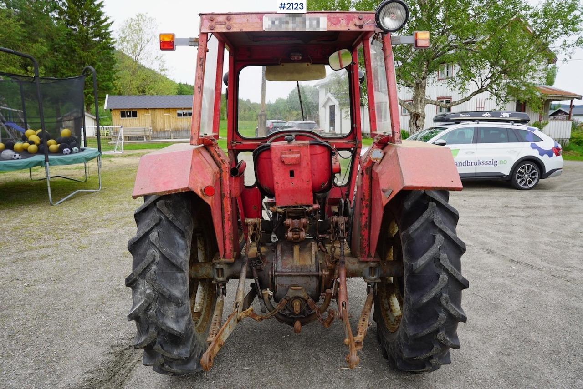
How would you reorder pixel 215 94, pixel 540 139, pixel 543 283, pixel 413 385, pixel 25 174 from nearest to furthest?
pixel 413 385 → pixel 215 94 → pixel 543 283 → pixel 540 139 → pixel 25 174

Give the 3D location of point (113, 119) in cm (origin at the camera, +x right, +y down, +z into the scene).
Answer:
(-1444, -609, 3406)

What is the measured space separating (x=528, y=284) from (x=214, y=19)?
13.2 ft

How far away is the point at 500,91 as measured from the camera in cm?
1619

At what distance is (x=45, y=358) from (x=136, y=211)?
4.68 ft

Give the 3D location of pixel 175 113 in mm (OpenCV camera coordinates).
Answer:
(-9512, -6590, 34375)

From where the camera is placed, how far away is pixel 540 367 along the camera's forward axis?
2.84 meters

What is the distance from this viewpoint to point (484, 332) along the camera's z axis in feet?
11.0

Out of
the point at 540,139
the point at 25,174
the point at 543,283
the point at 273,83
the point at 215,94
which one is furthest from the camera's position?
the point at 25,174

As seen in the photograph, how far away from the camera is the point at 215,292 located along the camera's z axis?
3141mm

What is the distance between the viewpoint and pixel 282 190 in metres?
2.80

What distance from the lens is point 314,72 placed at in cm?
369

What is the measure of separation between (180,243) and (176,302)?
332mm

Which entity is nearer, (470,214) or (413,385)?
(413,385)

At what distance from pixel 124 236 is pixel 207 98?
410 cm

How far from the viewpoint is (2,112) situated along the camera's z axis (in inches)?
353

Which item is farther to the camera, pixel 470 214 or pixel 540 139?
pixel 540 139

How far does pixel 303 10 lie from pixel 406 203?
1.33m

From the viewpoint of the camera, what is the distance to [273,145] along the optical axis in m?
2.76

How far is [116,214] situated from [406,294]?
21.7 ft

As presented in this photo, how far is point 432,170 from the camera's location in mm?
2393

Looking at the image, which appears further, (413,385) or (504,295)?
(504,295)

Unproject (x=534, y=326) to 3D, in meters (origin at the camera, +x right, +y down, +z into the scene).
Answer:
(1.99, 1.09, 3.45)
